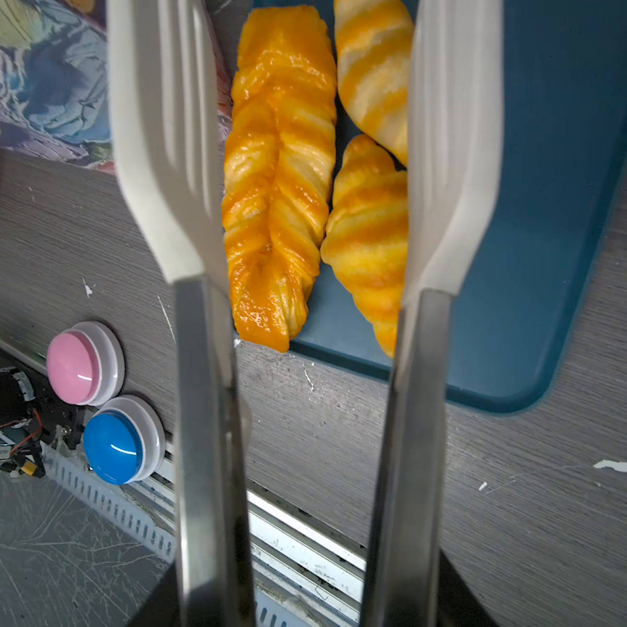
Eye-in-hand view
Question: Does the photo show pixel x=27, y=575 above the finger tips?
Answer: no

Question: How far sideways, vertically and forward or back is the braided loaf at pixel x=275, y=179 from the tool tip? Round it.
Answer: 2 centimeters left, then 6 centimeters up, then 22 centimeters forward

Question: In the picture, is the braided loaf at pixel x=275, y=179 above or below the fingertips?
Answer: above

